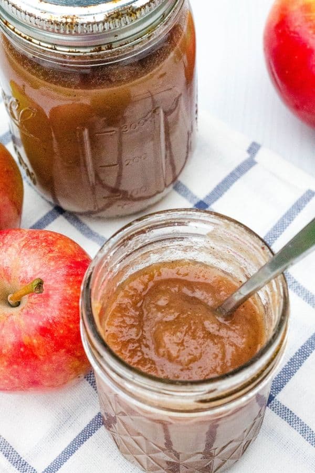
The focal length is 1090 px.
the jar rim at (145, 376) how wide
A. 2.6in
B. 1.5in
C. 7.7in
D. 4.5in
A

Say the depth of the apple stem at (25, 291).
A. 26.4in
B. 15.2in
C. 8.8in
B

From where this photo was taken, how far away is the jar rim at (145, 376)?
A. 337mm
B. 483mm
A

